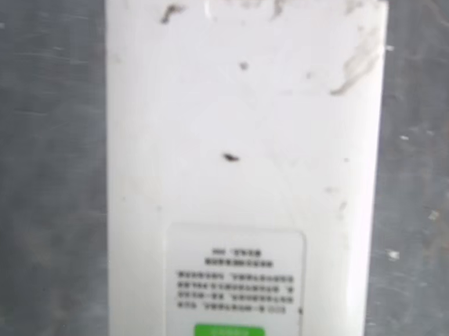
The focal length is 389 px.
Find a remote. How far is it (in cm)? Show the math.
Pixel: (243, 142)
Edge pixels: (106, 151), (377, 153)
Size in pixels = sqrt((377 - 106)**2 + (153 - 151)**2) = 271 px
Actual size ~ 5.4 cm
Depth = focal length * actual size / size in pixels = 389 * 5.4 / 271 = 7.8 cm
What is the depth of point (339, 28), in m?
0.07
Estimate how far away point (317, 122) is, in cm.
7.5
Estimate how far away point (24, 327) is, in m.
0.17
